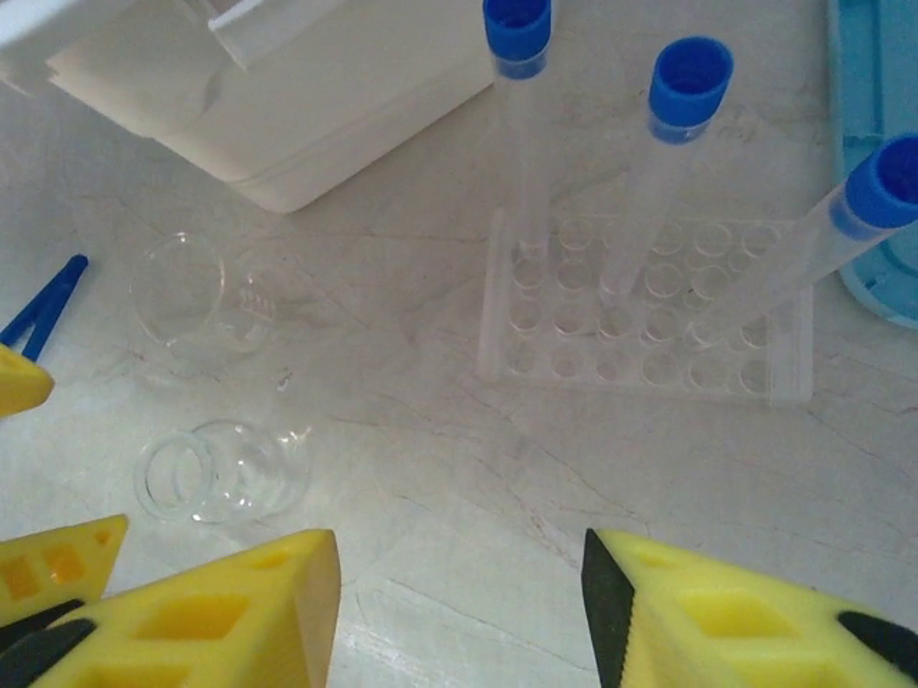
As viewed by the camera, the gripper fingers sit, relative to the blue cap @ 693,70, on the left.
The way the blue lid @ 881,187 must go, vertically in the frame, to land at the blue cap @ 693,70 is up.
Compared with the jaws, the blue lid is further to the right in the image.
